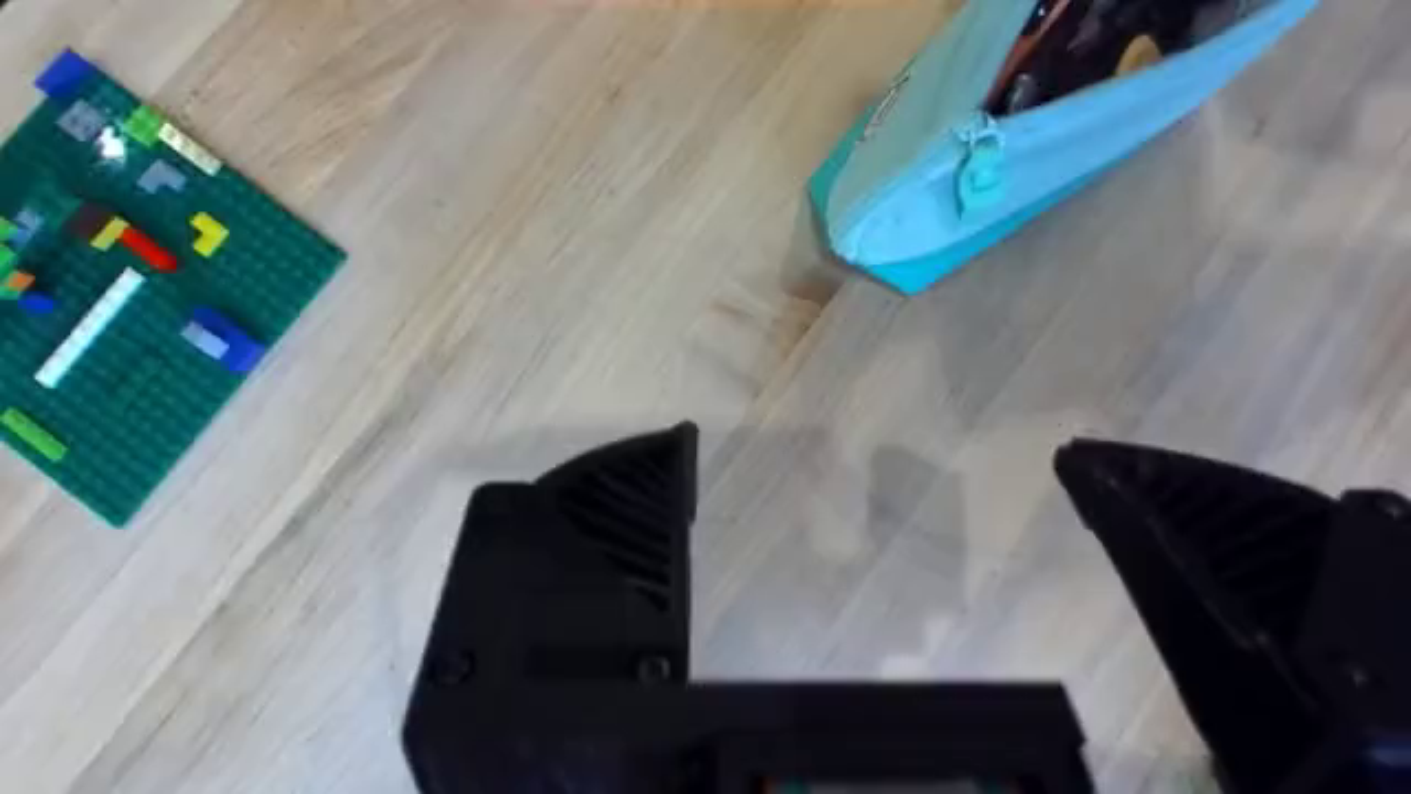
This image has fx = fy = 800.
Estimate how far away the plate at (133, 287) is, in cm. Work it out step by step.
Actual size ≈ 6.7 cm
Edge pixels: (41, 384), (138, 272)
Size in pixels = √((138 - 41)² + (384 - 272)²) = 148 px
Distance = focal length · actual size / size in pixels = 800 · 6.7 / 148 = 36.2 cm
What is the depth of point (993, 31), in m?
0.310
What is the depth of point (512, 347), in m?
0.381
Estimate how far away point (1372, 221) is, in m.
0.405
